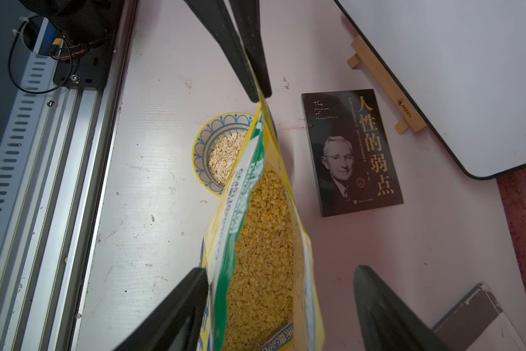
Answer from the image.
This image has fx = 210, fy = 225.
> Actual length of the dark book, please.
It measures roughly 0.205 meters.
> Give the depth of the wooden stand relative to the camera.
Around 0.388 meters.
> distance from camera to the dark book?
Approximately 0.363 meters.
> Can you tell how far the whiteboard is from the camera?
About 0.297 meters.
